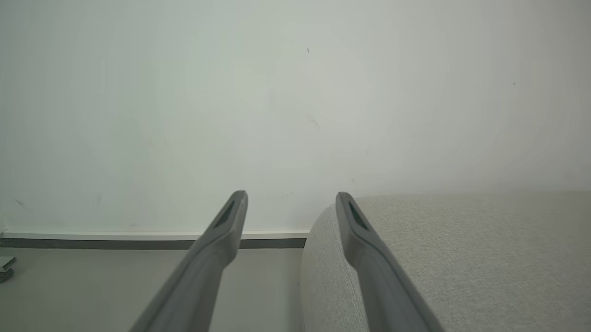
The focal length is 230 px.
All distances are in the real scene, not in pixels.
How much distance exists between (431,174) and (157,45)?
79.1 cm

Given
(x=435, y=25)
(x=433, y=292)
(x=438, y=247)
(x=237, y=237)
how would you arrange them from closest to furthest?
(x=237, y=237), (x=433, y=292), (x=438, y=247), (x=435, y=25)

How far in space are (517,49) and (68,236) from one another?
1.39 metres

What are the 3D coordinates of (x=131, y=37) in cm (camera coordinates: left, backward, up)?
(36.0, -48.2, 31.9)

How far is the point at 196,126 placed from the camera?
22.79 inches

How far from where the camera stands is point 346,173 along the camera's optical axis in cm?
66.1

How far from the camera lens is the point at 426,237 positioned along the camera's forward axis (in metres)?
0.30

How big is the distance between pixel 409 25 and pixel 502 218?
17.53 inches

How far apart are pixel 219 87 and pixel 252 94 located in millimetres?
78

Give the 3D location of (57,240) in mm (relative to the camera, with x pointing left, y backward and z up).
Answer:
(780, -706, -190)

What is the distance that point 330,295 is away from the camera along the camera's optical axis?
0.29 m

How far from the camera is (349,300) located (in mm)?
263

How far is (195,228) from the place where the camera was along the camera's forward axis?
0.72m

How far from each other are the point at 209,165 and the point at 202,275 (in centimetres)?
60.1

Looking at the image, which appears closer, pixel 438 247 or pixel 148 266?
pixel 438 247

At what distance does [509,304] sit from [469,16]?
604 mm

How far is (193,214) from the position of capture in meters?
0.70

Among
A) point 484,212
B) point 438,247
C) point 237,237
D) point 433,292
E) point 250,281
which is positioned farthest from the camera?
point 250,281

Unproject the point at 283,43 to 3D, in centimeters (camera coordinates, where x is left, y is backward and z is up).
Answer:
(2.5, -50.5, 31.2)

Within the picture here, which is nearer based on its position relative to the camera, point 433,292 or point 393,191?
point 433,292

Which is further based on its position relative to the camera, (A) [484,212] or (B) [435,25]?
(B) [435,25]

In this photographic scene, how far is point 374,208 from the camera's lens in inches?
15.15

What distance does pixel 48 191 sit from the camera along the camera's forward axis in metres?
0.64
